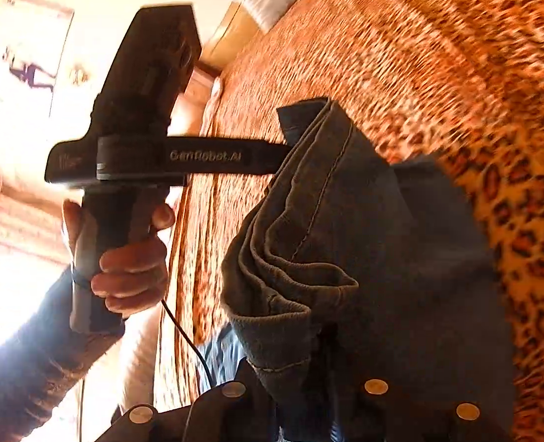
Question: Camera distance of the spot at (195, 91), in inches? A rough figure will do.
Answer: About 66 in.

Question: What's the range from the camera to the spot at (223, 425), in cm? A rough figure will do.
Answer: About 7 cm.

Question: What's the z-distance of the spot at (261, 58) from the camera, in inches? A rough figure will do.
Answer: About 37 in.

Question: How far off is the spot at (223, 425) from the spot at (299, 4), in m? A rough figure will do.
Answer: About 1.22 m.

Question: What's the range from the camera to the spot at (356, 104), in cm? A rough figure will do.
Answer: About 37 cm.

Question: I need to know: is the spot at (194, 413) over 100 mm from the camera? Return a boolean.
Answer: False

